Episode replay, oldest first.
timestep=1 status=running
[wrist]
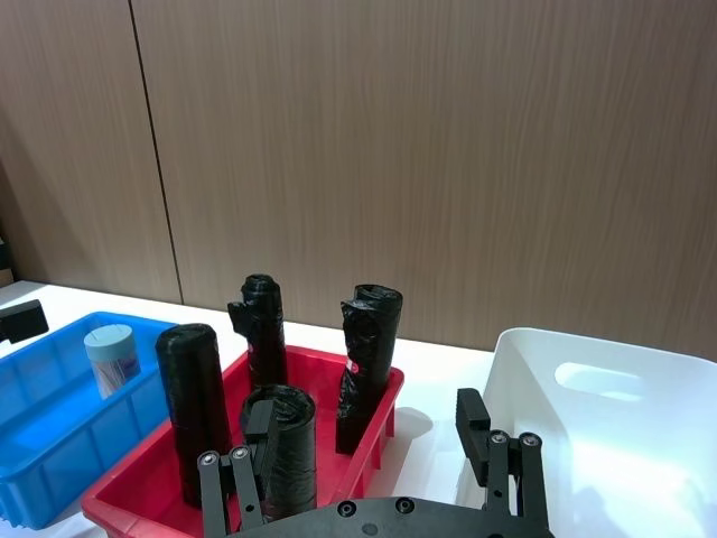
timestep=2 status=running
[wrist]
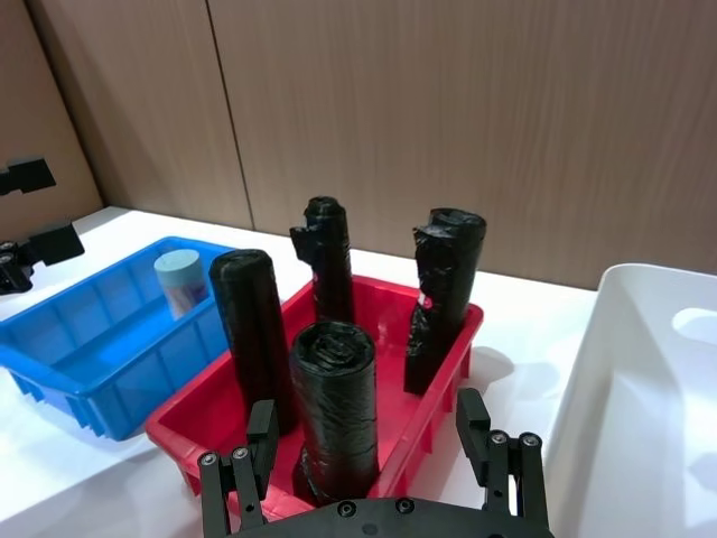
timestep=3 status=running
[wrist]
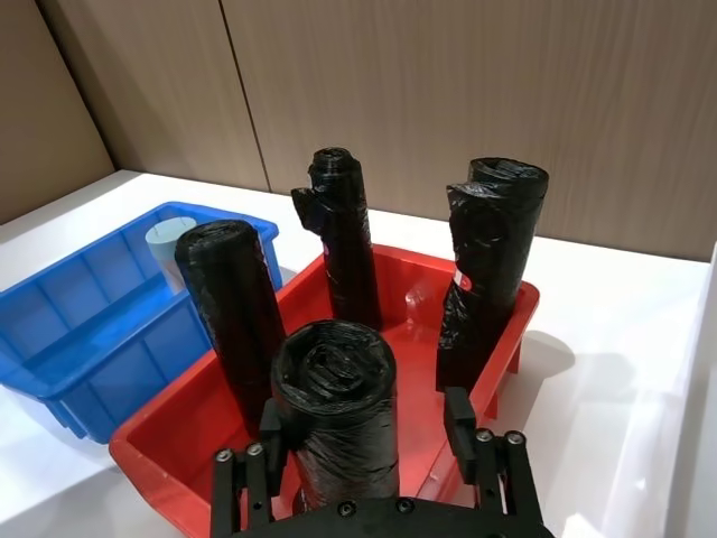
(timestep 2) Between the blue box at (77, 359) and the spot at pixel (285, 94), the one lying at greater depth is the spot at pixel (285, 94).
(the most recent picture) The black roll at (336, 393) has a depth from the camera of 0.154 m.
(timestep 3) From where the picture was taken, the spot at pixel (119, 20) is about 0.628 m away.
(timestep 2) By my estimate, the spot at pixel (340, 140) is 0.592 m from the camera.
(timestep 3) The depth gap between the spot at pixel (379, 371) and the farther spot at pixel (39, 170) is 0.572 m.
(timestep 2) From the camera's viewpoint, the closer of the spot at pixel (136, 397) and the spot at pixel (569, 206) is the spot at pixel (136, 397).
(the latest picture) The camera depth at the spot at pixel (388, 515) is 0.108 m.
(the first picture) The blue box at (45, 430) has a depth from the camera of 0.470 m.
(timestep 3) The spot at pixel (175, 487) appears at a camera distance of 0.219 m.
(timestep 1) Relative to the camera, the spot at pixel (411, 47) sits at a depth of 0.511 m.
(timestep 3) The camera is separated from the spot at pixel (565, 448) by 0.286 m.
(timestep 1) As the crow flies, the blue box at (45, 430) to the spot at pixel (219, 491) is 0.469 m.
